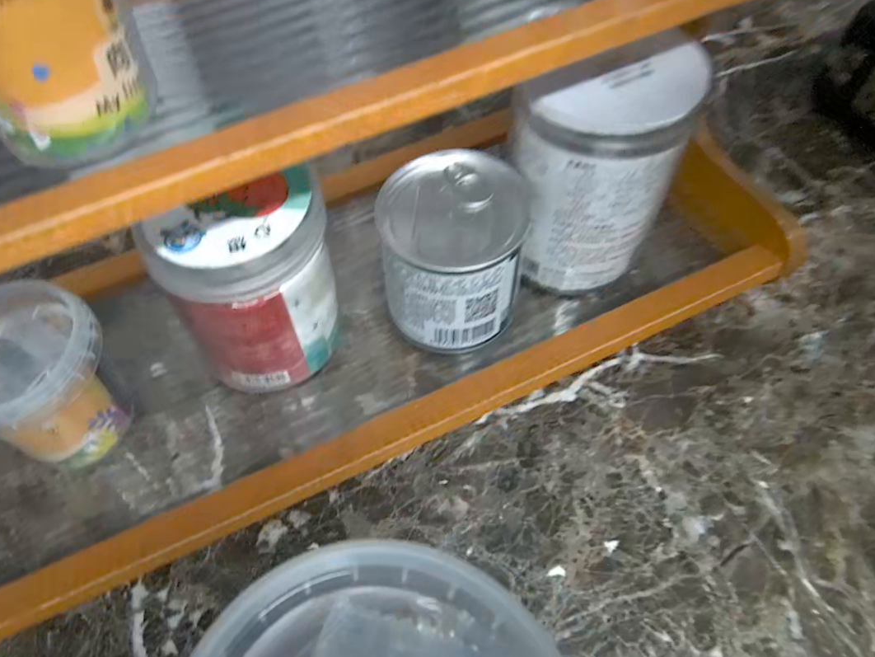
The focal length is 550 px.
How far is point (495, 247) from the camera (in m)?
0.254
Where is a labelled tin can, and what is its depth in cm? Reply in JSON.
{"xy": [603, 117], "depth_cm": 22.8}
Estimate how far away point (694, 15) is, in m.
0.197
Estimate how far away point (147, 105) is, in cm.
18.5
